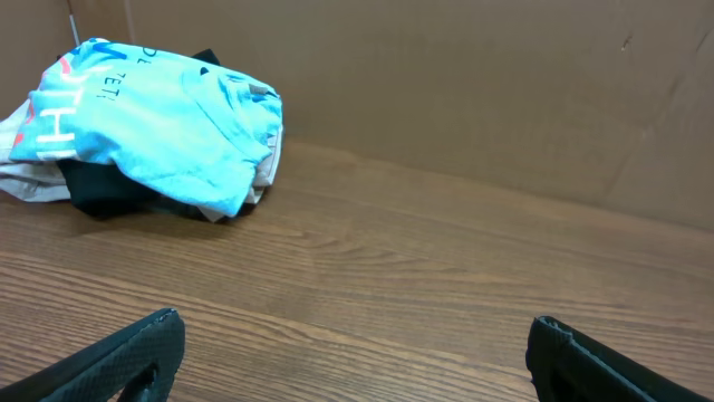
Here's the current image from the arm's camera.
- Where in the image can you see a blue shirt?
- x=156, y=123
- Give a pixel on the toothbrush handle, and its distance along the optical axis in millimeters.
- I can't find the toothbrush handle in this picture.
